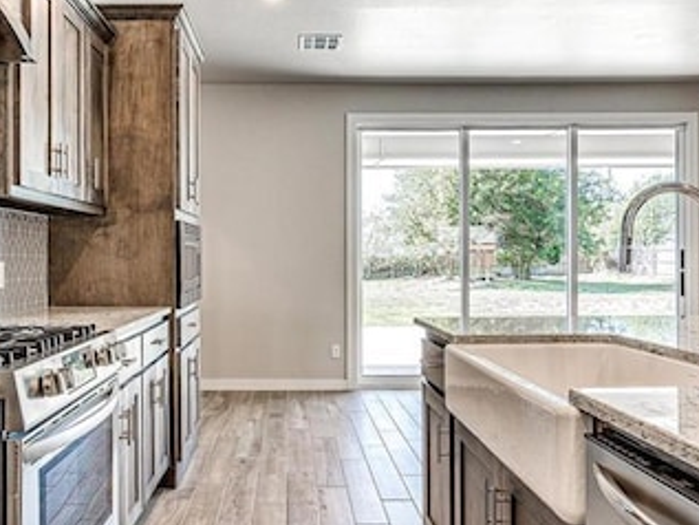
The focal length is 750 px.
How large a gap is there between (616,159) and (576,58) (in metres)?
1.31

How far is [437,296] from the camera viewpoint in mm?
6622

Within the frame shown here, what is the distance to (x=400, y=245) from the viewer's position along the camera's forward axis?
6.60 m

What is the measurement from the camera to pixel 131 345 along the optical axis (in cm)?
278

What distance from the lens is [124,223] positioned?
3.71m

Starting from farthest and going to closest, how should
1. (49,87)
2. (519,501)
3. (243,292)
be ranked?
(243,292) > (49,87) > (519,501)

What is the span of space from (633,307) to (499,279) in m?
1.28

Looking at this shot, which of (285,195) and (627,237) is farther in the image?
(285,195)

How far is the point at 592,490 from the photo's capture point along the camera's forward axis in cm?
136

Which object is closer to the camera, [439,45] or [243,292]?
[439,45]

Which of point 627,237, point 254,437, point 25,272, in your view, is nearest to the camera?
point 627,237

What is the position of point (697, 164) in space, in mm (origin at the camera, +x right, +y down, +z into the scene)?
(3014, -855, 6788)

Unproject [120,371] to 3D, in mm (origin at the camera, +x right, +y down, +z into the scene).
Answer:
(-766, 363, 2436)

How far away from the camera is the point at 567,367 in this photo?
253cm

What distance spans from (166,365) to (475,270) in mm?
3675

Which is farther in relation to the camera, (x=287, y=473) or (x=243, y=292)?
(x=243, y=292)

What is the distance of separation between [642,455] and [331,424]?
4038mm

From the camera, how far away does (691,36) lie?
5.31 m

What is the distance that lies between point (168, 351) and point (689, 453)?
2949 millimetres

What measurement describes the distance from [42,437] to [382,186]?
204 inches

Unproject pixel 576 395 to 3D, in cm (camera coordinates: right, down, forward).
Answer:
(42, 25, 143)

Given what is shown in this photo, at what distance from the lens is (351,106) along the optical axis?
6459 mm

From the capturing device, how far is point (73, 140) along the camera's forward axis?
3.16 metres
